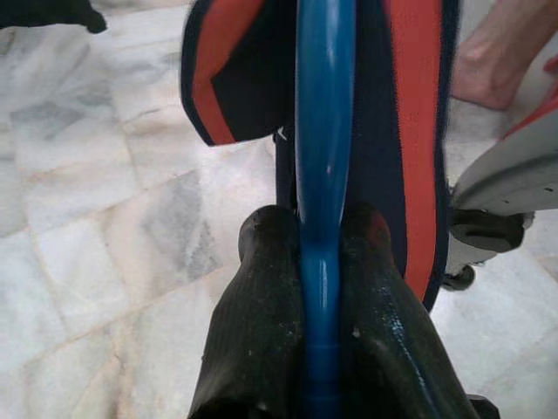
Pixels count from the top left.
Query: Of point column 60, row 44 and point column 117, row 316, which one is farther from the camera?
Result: point column 60, row 44
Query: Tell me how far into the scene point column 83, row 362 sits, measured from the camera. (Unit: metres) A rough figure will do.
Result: 0.72m
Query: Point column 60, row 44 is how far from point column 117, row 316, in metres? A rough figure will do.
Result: 0.79m
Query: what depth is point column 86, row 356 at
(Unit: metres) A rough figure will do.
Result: 0.73m
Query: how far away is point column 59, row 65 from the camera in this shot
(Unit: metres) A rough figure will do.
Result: 0.96m
